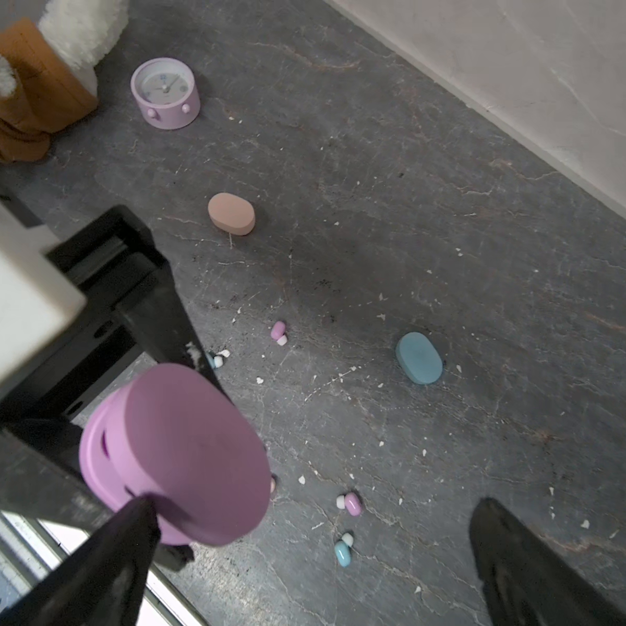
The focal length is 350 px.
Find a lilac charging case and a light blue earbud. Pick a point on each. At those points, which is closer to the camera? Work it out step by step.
Lilac charging case: at (173, 460), depth ≈ 11.5 cm
Light blue earbud: at (342, 551), depth ≈ 36.0 cm
Comparison: 11.5 < 36.0
Closer: lilac charging case
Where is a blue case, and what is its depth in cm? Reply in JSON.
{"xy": [418, 358], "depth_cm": 40.8}
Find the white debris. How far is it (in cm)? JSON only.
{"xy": [381, 382], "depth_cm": 42.3}
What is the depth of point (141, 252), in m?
0.136
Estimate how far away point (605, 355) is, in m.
0.456
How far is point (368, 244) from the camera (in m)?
0.471
